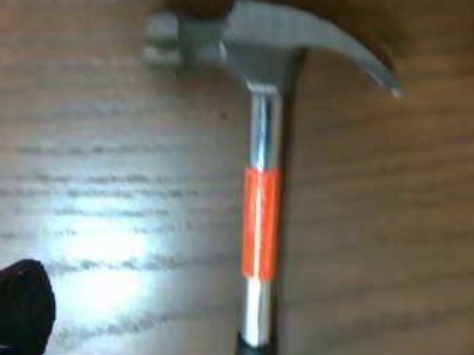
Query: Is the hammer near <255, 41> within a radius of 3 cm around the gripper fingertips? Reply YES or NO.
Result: NO
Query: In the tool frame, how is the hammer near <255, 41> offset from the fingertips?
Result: 0.3 cm left, 4.0 cm up, 4.7 cm forward
